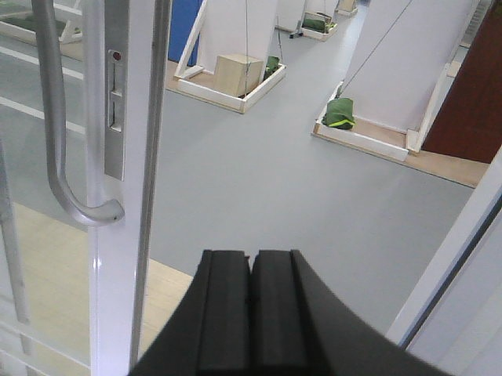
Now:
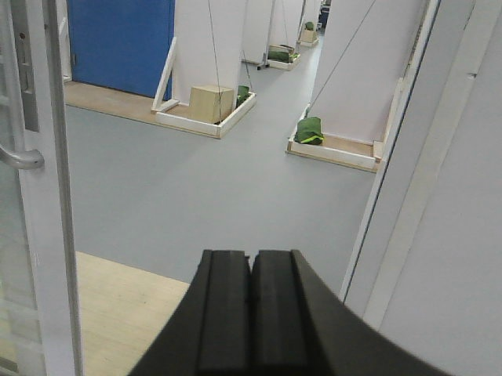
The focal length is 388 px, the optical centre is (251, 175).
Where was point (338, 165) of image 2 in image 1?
[367, 154]
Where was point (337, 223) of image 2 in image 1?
[360, 221]
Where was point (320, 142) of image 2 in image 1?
[350, 128]
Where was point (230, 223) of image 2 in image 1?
[245, 211]
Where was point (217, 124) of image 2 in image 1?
[242, 97]
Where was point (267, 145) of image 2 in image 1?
[293, 125]
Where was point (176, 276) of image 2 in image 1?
[180, 267]
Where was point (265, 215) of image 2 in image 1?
[283, 205]
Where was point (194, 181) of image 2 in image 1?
[212, 160]
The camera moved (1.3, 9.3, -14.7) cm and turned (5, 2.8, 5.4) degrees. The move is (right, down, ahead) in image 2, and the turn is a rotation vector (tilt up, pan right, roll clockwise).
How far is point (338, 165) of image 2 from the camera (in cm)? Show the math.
In image 1: (367, 154)
Lens distortion: small
Corrected for the turn = (367, 154) rotated by (-5, -2.8, -5.4) degrees = (346, 178)
Shift in y = 178 − 165 = 13 px
Pixels from centre = 178 − 175 = 3 px
Depth = (focal length × move down − pixels from centre × move ahead) ÷ shift = (388 × 9.3 − 3 × (-14.7)) ÷ 13 = (3608.4 − (-44.1)) ÷ 13 = 3652.5 ÷ 13 = 281.0 cm
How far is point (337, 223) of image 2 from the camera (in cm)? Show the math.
In image 1: (360, 221)
Lens distortion: small
Corrected for the turn = (360, 221) rotated by (-5, -2.8, -5.4) degrees = (347, 245)
Shift in y = 245 − 223 = 22 px
Pixels from centre = 245 − 175 = 70 px
Depth = (focal length × move down − pixels from centre × move ahead) ÷ shift = (388 × 9.3 − 70 × (-14.7)) ÷ 22 = (3608.4 − (-1029)) ÷ 22 = 4637.4 ÷ 22 = 210.8 cm
